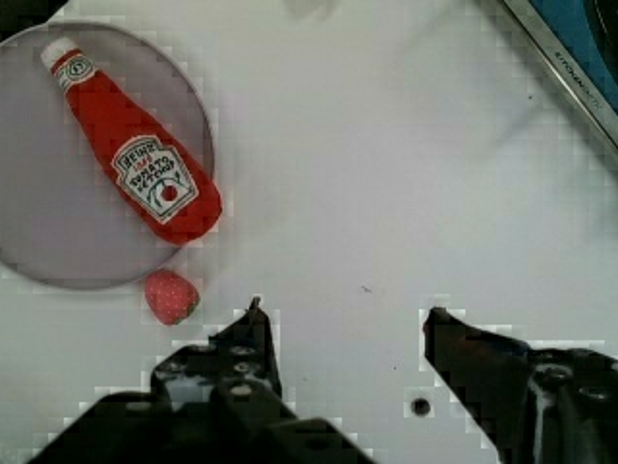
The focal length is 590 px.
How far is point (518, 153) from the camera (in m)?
0.568
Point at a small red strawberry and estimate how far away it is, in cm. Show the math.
Position in the image: (170, 296)
Opposite edges: (149, 275), (187, 313)
Size in pixels = sqrt((187 - 149)^2 + (313 - 275)^2) = 54 px
True size ≈ 4.8 cm
Depth = focal length * true size / size in pixels = 590 * 4.8 / 54 = 52.4 cm
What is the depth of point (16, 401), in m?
0.548
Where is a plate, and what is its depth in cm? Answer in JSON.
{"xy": [10, 203], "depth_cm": 54.4}
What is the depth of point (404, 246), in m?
0.562
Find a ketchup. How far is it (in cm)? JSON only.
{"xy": [136, 161], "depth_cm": 48.8}
